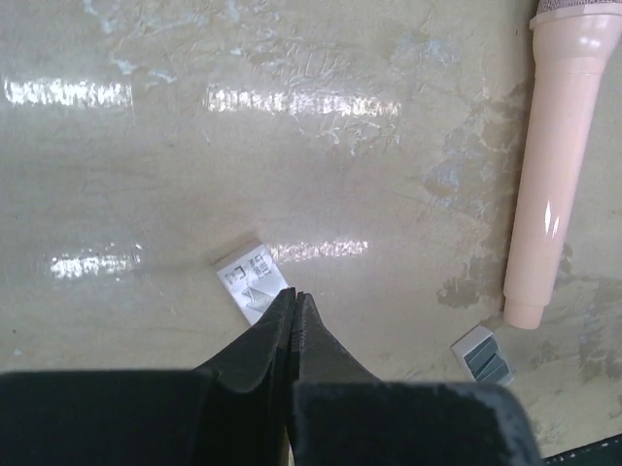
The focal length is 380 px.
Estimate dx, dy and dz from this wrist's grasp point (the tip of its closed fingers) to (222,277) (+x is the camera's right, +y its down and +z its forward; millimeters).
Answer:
(-42, -3, 53)

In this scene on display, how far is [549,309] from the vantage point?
12.19 inches

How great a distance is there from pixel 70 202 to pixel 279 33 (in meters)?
0.137

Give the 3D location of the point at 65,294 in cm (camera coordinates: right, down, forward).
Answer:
(-13.1, 3.0, 19.5)

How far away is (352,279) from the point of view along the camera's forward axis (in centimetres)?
24.5

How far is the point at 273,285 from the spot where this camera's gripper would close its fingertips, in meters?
0.066

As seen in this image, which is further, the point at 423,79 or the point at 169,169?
the point at 423,79

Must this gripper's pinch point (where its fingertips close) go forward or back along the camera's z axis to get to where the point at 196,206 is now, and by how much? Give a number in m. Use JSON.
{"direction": "forward", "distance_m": 0.057}

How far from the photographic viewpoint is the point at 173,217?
20.3 cm

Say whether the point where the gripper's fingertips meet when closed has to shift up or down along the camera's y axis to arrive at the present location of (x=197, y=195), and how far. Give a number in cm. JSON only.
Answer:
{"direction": "up", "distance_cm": 4.6}

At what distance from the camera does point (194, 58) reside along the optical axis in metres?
0.188

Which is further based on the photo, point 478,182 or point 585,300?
point 585,300

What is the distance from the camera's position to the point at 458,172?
0.252m

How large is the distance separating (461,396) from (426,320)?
0.254m

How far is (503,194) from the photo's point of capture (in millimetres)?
267

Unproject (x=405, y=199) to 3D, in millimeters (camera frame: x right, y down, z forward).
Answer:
(57, -24, 244)

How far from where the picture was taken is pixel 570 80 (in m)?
0.221

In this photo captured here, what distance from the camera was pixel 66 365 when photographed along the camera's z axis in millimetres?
203

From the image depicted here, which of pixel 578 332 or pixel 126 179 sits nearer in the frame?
pixel 126 179

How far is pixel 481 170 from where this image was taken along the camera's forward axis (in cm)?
25.7

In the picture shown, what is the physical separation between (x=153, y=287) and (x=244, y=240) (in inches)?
2.21

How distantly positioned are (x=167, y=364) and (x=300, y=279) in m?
0.092

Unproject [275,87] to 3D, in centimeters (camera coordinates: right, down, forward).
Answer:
(-2.3, -8.0, 20.4)

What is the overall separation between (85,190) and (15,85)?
0.053 meters

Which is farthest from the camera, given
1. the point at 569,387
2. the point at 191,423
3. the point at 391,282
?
the point at 569,387

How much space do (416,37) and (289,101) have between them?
0.087m

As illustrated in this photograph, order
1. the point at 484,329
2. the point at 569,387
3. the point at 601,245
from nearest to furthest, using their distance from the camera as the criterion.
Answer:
1. the point at 484,329
2. the point at 601,245
3. the point at 569,387
